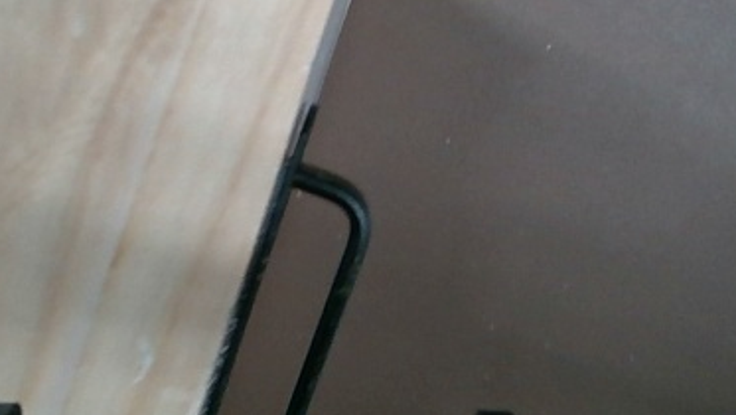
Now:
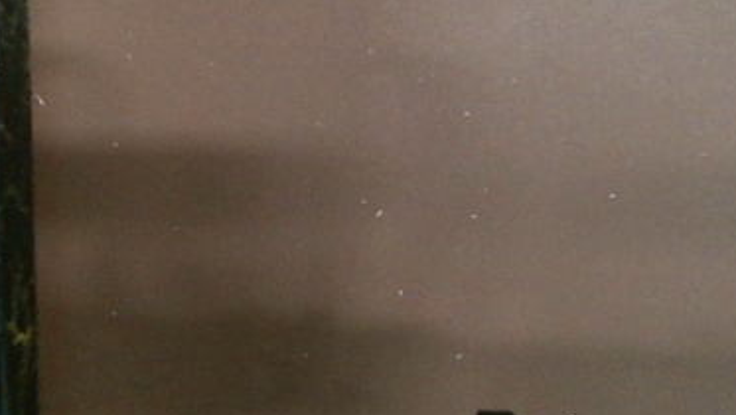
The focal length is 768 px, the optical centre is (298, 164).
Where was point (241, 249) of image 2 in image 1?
[396, 323]
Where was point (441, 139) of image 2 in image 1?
[544, 297]
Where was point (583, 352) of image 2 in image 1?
out of view
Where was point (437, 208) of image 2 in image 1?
[526, 335]
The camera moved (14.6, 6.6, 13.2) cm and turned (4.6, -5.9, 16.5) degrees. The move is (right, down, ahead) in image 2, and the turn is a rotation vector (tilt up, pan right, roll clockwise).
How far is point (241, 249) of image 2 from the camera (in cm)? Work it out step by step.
In image 1: (396, 323)
Lens distortion: small
Without the rotation = (396, 323) rotated by (-4.6, 5.9, -16.5) degrees = (532, 344)
Shift in x = 532 - 241 = 291 px
Pixels from centre = 532 - 298 = 234 px
Depth = (focal length × move right - pixels from centre × move ahead) / shift = (768 × 14.6 - 234 × 13.2) / 291 = (11212.8 - 3088.8) / 291 = 8124 / 291 = 27.9 cm
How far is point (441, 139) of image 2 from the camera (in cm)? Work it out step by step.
In image 1: (544, 297)
Lens distortion: small
Without the rotation = (544, 297) rotated by (-4.6, 5.9, -16.5) degrees = (677, 276)
Shift in x = 677 - 441 = 236 px
Pixels from centre = 677 - 298 = 379 px
Depth = (focal length × move right - pixels from centre × move ahead) / shift = (768 × 14.6 - 379 × 13.2) / 236 = (11212.8 - 5002.8) / 236 = 6210 / 236 = 26.3 cm
